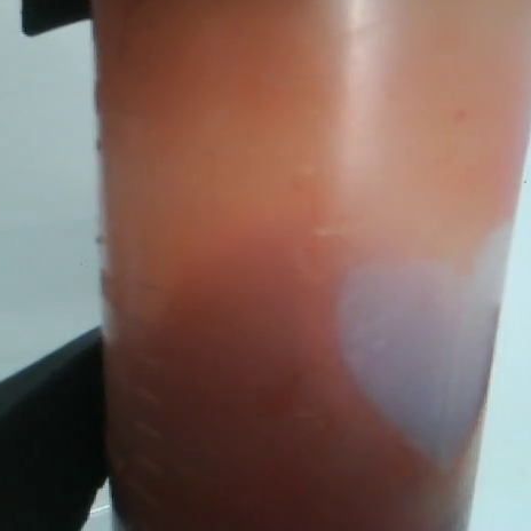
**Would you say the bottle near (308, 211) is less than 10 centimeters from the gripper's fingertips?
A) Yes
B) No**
A

